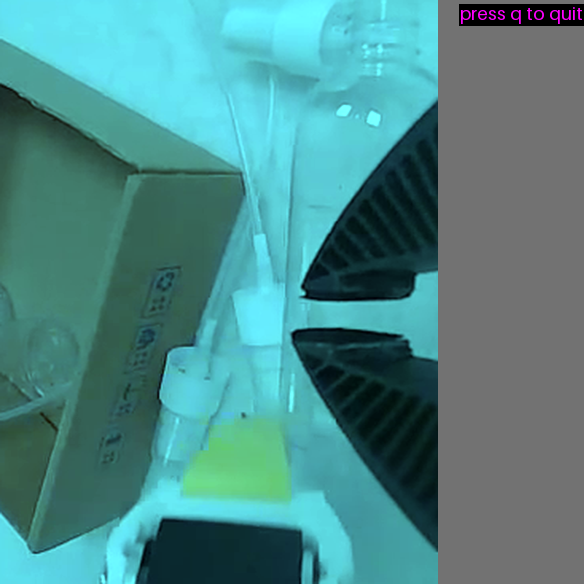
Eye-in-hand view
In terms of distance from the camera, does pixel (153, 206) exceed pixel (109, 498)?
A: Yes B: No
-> B
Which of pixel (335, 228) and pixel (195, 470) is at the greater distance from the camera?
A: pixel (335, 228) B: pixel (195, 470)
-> B
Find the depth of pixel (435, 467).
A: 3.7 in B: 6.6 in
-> A
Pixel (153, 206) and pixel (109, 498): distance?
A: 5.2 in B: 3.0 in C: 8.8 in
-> A
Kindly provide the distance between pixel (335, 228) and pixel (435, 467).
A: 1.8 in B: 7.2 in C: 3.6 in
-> A
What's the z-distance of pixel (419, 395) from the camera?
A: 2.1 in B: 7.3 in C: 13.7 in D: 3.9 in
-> D
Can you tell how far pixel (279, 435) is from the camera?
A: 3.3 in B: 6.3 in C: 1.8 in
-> B
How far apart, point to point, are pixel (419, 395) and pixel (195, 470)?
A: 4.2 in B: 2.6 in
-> B
